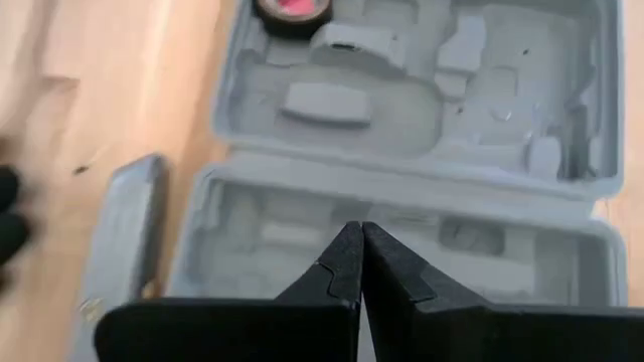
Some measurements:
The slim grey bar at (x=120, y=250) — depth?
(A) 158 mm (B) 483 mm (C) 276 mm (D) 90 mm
(A)
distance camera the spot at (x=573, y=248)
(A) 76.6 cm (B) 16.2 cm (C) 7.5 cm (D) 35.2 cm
(B)
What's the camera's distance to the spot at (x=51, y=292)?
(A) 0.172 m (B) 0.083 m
(A)
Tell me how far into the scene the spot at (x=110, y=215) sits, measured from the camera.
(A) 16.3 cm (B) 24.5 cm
(A)
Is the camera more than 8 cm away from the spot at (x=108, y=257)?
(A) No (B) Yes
(B)
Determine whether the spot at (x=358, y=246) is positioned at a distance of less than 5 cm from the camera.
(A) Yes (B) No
(B)
